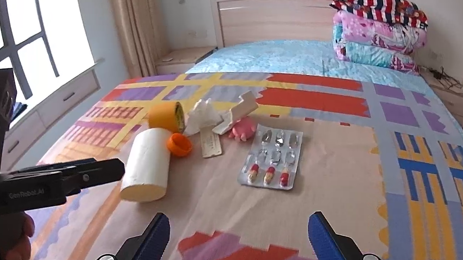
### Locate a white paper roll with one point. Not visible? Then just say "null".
(146, 166)

